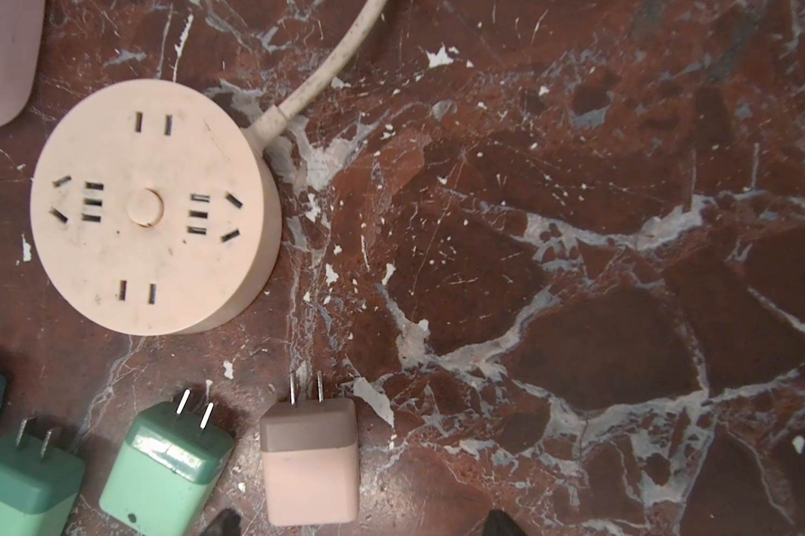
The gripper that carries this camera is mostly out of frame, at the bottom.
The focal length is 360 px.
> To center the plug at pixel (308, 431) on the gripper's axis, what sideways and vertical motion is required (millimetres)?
Left 20 millimetres / down 24 millimetres
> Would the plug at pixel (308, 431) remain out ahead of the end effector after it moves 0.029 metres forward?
Yes
